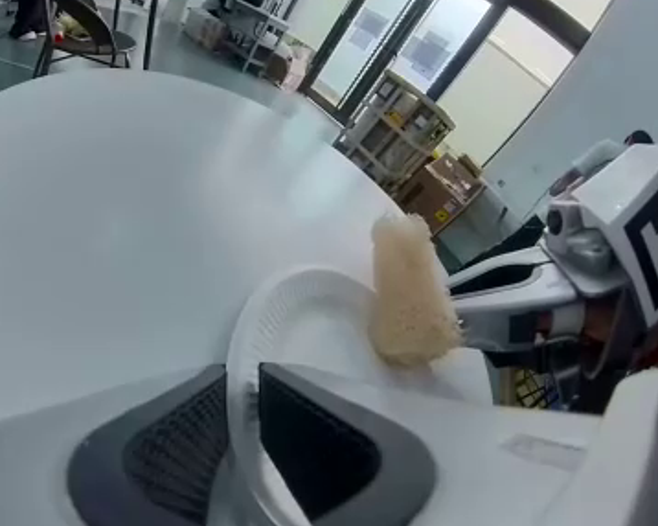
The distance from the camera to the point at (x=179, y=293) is 0.1 m.
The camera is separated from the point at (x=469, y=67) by 3.0 m.
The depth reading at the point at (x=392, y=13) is 3.0 m.
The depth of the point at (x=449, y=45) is 3.0 m.
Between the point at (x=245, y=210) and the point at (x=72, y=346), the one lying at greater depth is the point at (x=245, y=210).
